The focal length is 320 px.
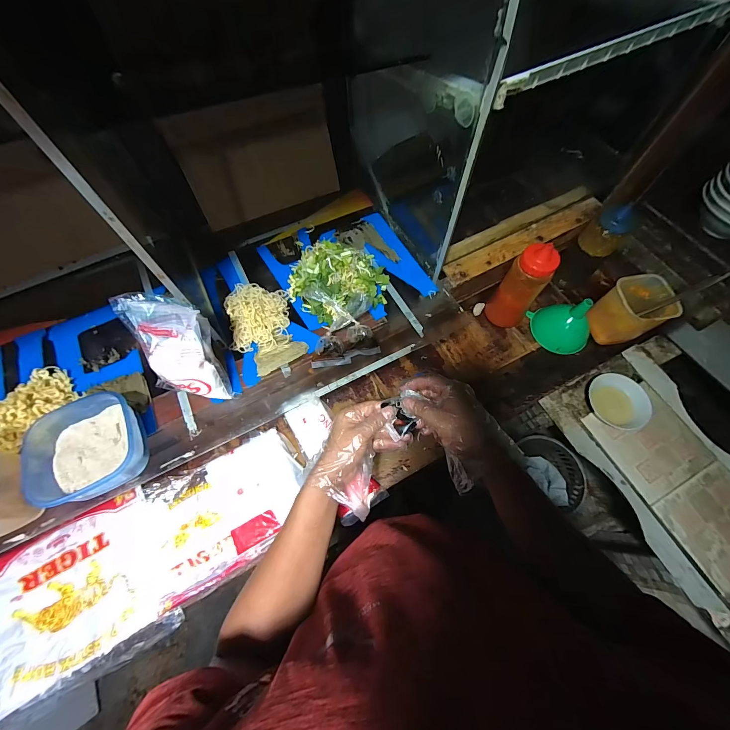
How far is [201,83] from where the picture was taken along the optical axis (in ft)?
1.542

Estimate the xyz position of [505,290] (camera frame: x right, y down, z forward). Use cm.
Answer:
(26.5, -14.1, 60.7)

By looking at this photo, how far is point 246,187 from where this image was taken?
1.974ft

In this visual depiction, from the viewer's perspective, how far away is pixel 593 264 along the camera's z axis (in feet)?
2.274

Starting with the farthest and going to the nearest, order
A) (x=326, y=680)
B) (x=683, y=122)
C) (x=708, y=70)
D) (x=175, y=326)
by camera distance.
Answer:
1. (x=683, y=122)
2. (x=708, y=70)
3. (x=175, y=326)
4. (x=326, y=680)

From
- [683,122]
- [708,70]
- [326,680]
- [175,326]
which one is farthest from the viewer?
[683,122]

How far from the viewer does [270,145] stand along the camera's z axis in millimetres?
573

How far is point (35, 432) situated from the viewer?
1.343ft

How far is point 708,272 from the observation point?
0.660m

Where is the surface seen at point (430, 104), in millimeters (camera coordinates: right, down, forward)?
(80, -320, 396)

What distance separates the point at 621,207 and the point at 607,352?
0.871 ft

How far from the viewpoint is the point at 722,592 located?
2.413 feet

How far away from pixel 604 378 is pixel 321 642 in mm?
1010

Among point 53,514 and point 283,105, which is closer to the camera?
point 53,514

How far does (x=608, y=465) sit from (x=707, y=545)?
24.7cm

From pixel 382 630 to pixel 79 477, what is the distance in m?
0.416

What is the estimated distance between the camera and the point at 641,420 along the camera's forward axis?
87.0 centimetres

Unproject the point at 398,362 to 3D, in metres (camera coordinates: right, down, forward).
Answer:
(0.066, -0.004, 0.648)

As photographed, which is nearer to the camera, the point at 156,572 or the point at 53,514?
the point at 53,514

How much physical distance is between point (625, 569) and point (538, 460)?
1.388ft

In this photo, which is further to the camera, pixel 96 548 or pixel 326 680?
pixel 96 548

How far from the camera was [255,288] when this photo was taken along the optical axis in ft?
1.736

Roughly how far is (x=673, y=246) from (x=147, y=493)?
1139mm
